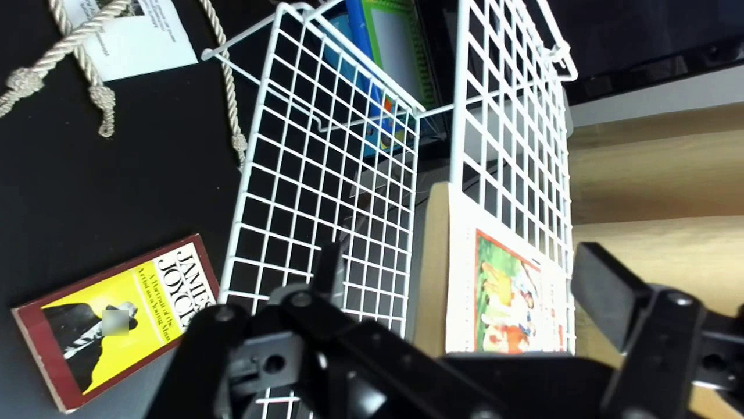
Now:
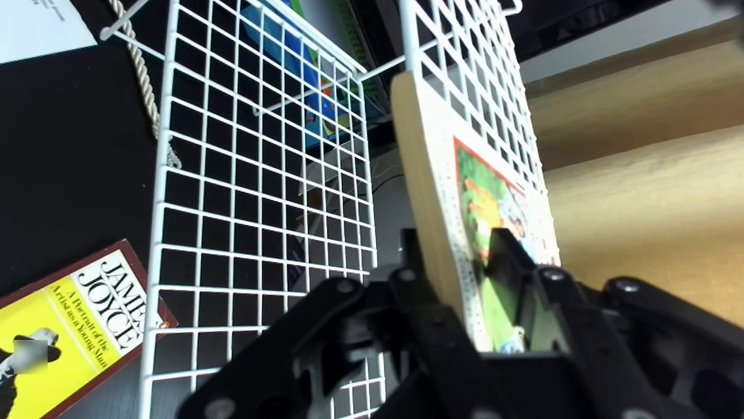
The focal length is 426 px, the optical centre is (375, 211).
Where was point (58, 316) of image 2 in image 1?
[139, 293]
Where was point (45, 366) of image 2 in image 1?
[126, 333]
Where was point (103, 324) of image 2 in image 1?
[172, 304]
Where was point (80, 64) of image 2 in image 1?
[183, 79]
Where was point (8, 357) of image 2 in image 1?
[99, 321]
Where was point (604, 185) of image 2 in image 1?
[635, 249]
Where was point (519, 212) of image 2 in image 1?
[531, 286]
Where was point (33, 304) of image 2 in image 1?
[122, 280]
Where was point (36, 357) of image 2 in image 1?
[120, 324]
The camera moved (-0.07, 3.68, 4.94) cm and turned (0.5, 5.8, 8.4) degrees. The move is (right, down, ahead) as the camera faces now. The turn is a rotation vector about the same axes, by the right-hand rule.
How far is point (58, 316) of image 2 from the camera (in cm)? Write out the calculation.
In image 1: (139, 293)
Lens distortion: small
Corrected for the turn = (139, 293) rotated by (-0.5, -5.8, -8.4) degrees = (95, 341)
Disparity in x = 95 - 58 = 37 px
Pixels from centre = 95 - 375 = -280 px
Depth = (focal length * move right - pixels from centre * move ahead) / disparity = (426 * (-0.07) - (-280) * 4.94) / 37 = (-29.82 - (-1383.2)) / 37 = 1353.38 / 37 = 36.6 cm
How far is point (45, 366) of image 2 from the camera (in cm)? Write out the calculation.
In image 1: (126, 333)
Lens distortion: small
Corrected for the turn = (126, 333) rotated by (-0.5, -5.8, -8.4) degrees = (86, 386)
Disparity in x = 86 - 45 = 41 px
Pixels from centre = 86 - 375 = -289 px
Depth = (focal length * move right - pixels from centre * move ahead) / disparity = (426 * (-0.07) - (-289) * 4.94) / 41 = (-29.82 - (-1427.66)) / 41 = 1397.84 / 41 = 34.1 cm
